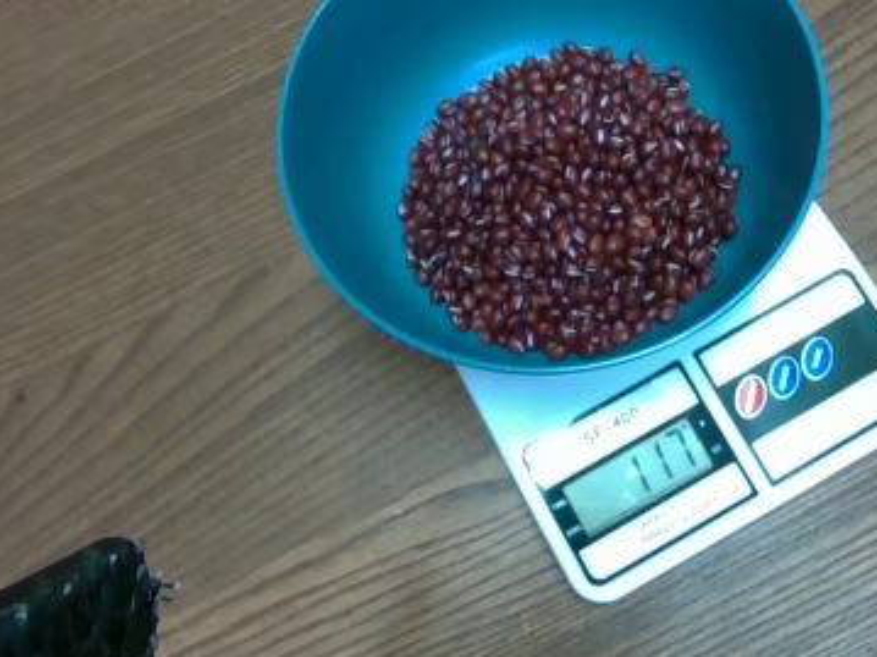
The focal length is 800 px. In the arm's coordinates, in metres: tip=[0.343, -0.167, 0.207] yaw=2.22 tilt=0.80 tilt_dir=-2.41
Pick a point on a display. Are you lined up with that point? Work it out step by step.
Display: pixel (665, 462)
Where the gripper would land if lowered straight down: (584, 583)
Offset right in the picture ≈ 0.030 m
Offset up in the picture ≈ 0.041 m
Picture right, in the arm's axes = (cos(yaw), sin(yaw)) = (cos(2.22), sin(2.22)) = (-0.605, 0.797)
Picture up, in the arm's axes = (-sin(yaw), cos(yaw)) = (-0.797, -0.605)
Move = offset right · picture right + offset up · picture up = 0.030 · (-0.605, 0.797) + 0.041 · (-0.797, -0.605) = (-0.051, -0.001) m
Target = tip + move = (0.343, -0.167) + (-0.051, -0.001) = (0.292, -0.168) m
Length of the move = √((-0.051)² + (-0.001)²) = 0.051 m
Lined up (within 0.02 m)? 0.051 ≥ 0.02, so no
